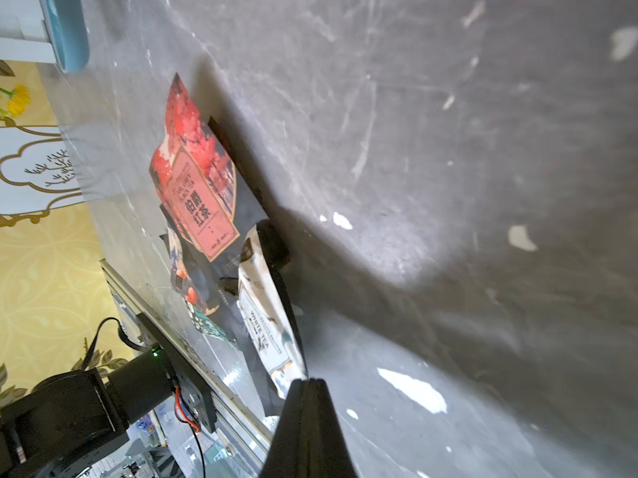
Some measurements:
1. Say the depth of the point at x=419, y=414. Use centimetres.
10.8 centimetres
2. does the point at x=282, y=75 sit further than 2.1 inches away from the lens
yes
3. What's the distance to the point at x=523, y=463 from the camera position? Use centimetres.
8.8 centimetres
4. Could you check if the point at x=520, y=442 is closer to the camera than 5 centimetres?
no
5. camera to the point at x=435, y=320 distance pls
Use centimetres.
9.1 centimetres
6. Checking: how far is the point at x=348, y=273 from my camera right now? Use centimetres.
10.9 centimetres
